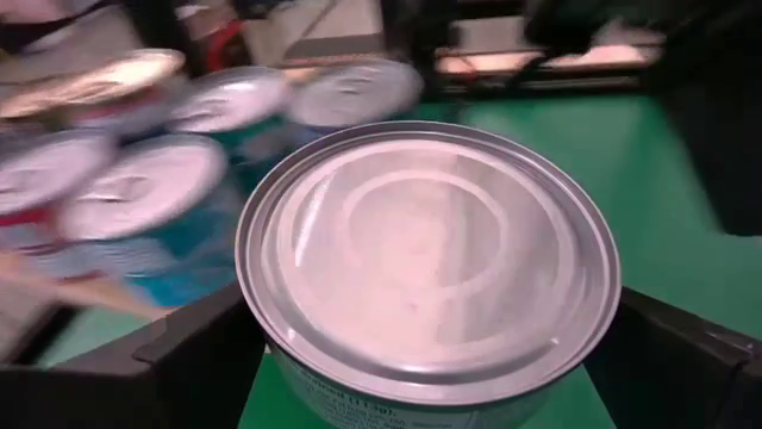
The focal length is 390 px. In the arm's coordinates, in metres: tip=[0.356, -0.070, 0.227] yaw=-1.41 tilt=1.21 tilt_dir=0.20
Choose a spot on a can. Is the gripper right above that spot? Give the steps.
Can: at (426, 261)
Spot straight below the gripper: (420, 285)
Error right in the picture: about 0.002 m
Error up in the picture: about -0.011 m (measured in the arm's xy plane; from this camera angle, the point appears above the landing spot)
Picture right, in the arm's axes = (cos(yaw), sin(yaw)) = (cos(-1.41), sin(-1.41)) = (0.160, -0.987)
Picture up, in the arm's axes = (-sin(yaw), cos(yaw)) = (0.987, 0.160)
Move = error right * picture right + error up * picture up = 0.002 * (0.160, -0.987) + (-0.011) * (0.987, 0.160) = (-0.011, -0.004) m
Goal = tip + move = (0.356, -0.070) + (-0.011, -0.004) = (0.345, -0.074) m
Length of the move = sqrt((-0.011)^2 + (-0.004)^2) = 0.012 m
Lined up (within 0.02 m)? 0.012 < 0.02, so yes
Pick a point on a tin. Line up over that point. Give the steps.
Tin: at (45, 172)
Spot straight below the gripper: (420, 285)
Error right in the picture: about -0.225 m
Error up in the picture: about 0.127 m
Picture right, in the arm's axes = (cos(yaw), sin(yaw)) = (cos(-1.41), sin(-1.41)) = (0.160, -0.987)
Picture up, in the arm's axes = (-sin(yaw), cos(yaw)) = (0.987, 0.160)
Move = error right * picture right + error up * picture up = -0.225 * (0.160, -0.987) + 0.127 * (0.987, 0.160) = (0.089, 0.242) m
Goal = tip + move = (0.356, -0.070) + (0.089, 0.242) = (0.445, 0.172) m
Length of the move = sqrt(0.089^2 + 0.242^2) = 0.258 m
Lined up before the move (within 0.02 m)? 0.258 >= 0.02, so no
